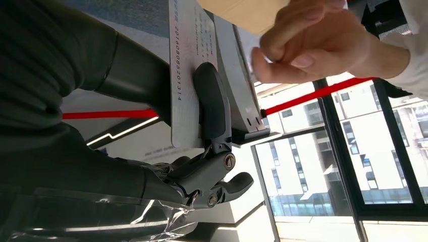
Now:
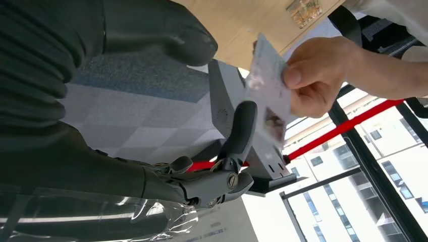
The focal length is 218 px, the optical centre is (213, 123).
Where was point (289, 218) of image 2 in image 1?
[254, 162]
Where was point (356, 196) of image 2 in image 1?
[314, 148]
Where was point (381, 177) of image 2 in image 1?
[340, 136]
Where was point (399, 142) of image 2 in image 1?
[363, 107]
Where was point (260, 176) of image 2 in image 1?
[238, 128]
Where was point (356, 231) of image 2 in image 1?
[305, 177]
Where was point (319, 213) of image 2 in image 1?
[278, 158]
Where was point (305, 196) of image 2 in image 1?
[270, 144]
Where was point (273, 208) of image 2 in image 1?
[241, 151]
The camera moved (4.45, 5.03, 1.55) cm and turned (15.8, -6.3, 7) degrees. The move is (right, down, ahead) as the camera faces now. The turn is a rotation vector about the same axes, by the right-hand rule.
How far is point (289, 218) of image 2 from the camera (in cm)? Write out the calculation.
Same point in image 1: (254, 162)
Lens distortion: small
Corrected for the turn = (254, 162) rotated by (-15.8, 6.3, -7) degrees = (294, 223)
Disparity in x = 294 - 289 = 5 px, too small to triangulate
Estimated depth ≈ 335.7 cm
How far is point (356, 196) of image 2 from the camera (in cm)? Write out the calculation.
Same point in image 1: (314, 148)
Lens distortion: small
Corrected for the turn = (314, 148) rotated by (-15.8, 6.3, -7) degrees = (360, 200)
Disparity in x = 360 - 356 = 4 px, too small to triangulate
Estimated depth ≈ 290.2 cm
